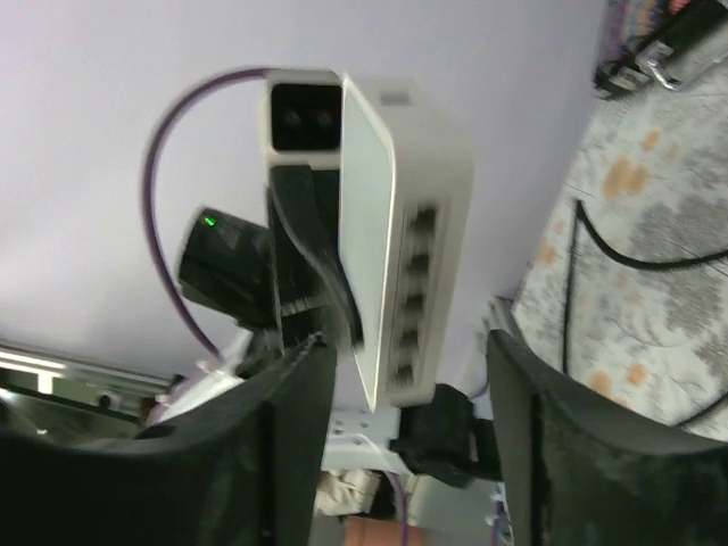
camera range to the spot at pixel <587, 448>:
64 mm
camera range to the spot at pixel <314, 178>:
267 mm
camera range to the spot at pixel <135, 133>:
697 mm
